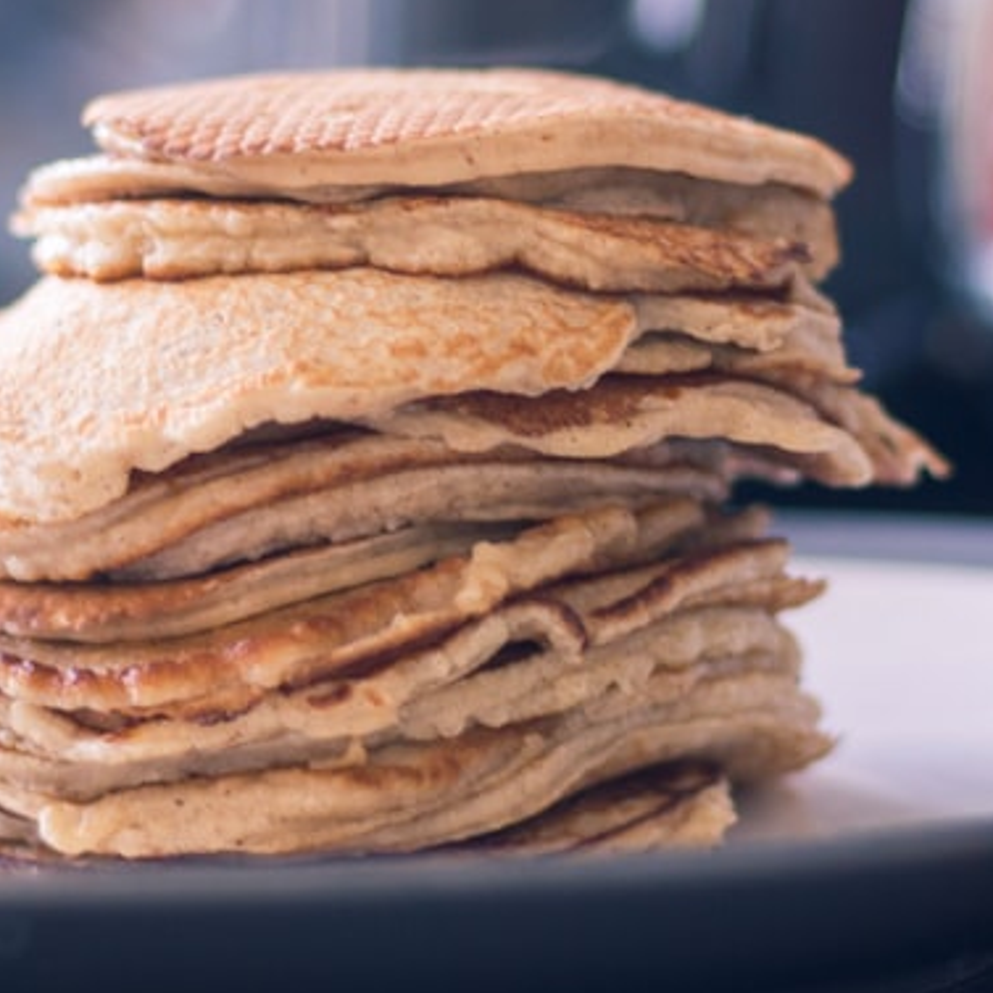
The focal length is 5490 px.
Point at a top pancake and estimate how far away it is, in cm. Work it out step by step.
Position in the image: (446, 130)
Edge pixels: (85, 119), (844, 159)
Apparent span = sqrt((844 - 85)^2 + (159 - 119)^2) = 760 px
Real span: about 10.0 cm
Depth = focal length * real span / apparent span = 5490 * 10.0 / 760 = 72.2 cm
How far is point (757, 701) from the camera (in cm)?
75.4
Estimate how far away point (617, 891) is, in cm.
64.5
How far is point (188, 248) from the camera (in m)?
0.730
